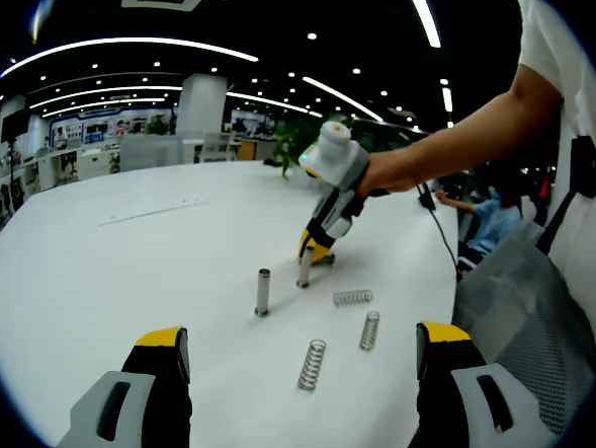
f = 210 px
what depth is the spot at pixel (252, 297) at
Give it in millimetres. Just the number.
249
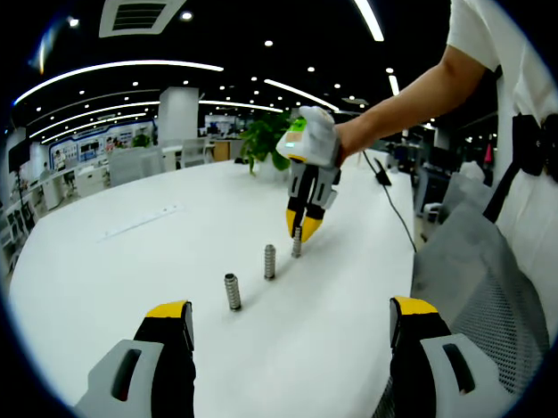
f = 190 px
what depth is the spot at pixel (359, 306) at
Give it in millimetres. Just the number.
224
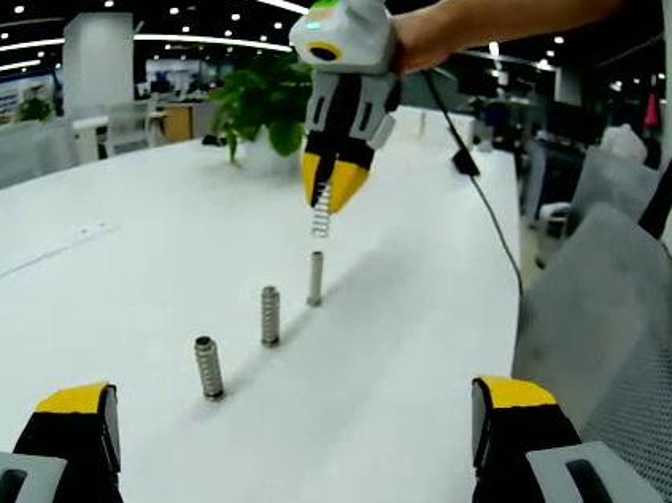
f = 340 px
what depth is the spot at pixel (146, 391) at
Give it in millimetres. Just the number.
221
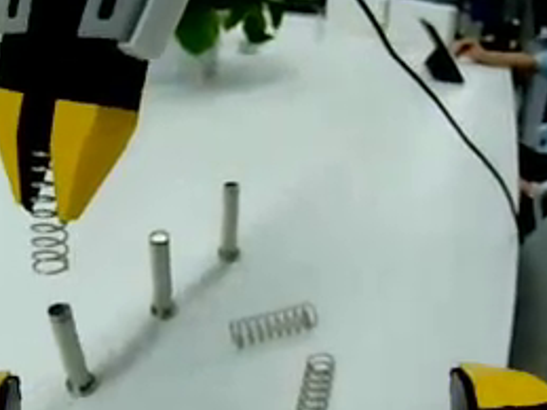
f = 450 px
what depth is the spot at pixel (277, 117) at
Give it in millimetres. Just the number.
627
